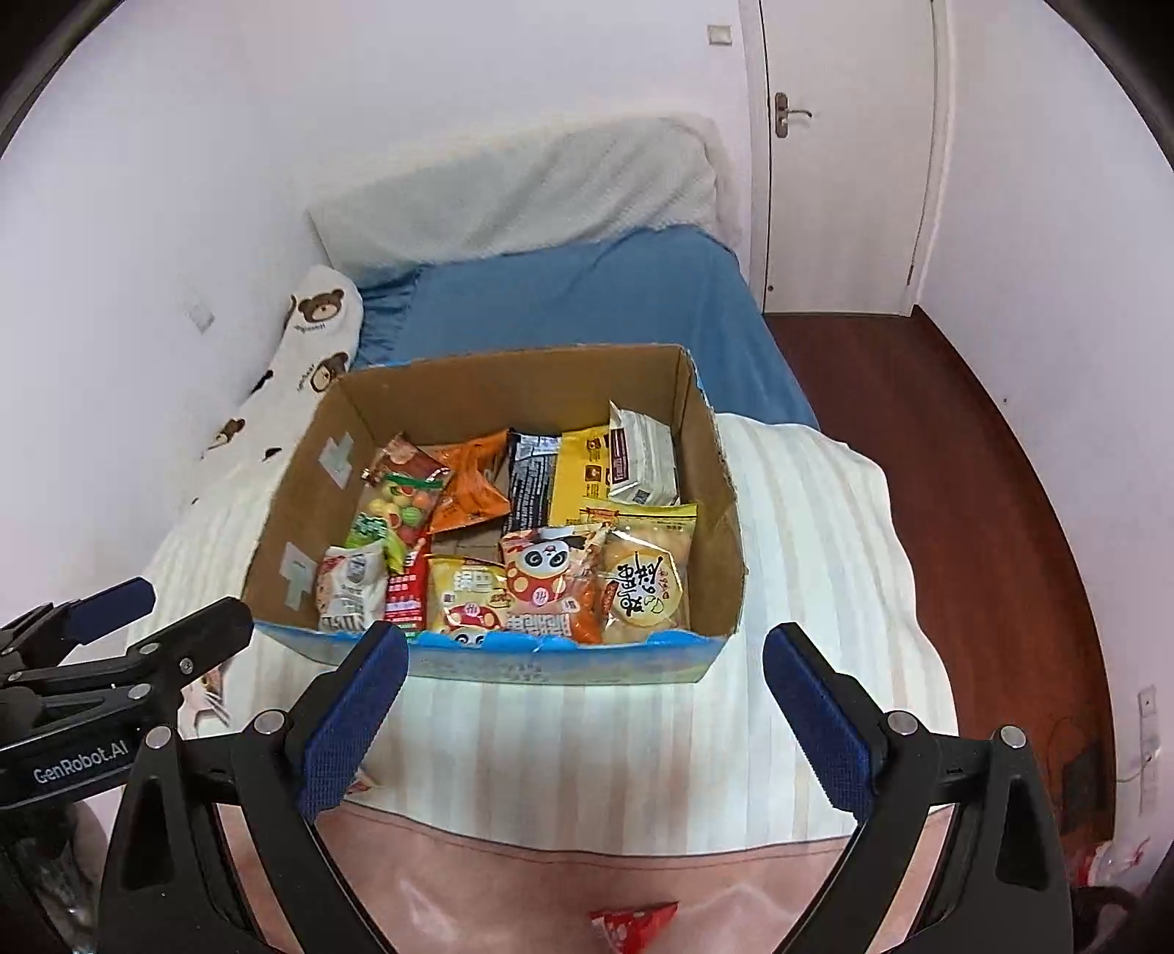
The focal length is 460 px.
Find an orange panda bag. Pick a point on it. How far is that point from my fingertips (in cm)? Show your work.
Where the fingertips would meet: pixel (590, 623), depth: about 12.9 cm
Orange panda bag: pixel (552, 564), depth: about 32.8 cm
Ahead = object depth - fingertip depth = 32.8 - 12.9 = 19.9 cm
Right of the fingertips: about -2.6 cm
Down from the fingertips: about 1.2 cm
Straight-line distance = sqrt(ahead^2 + right^2 + down^2) = sqrt(19.9^2 + (-2.6)^2 + 1.2^2) = 20.1 cm
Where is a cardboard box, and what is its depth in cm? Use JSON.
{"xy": [556, 389], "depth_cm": 44.1}
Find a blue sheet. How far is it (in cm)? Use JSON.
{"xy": [670, 286], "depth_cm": 128.2}
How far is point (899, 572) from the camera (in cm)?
39.0
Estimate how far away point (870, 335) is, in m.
1.625
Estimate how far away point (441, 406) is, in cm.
45.8
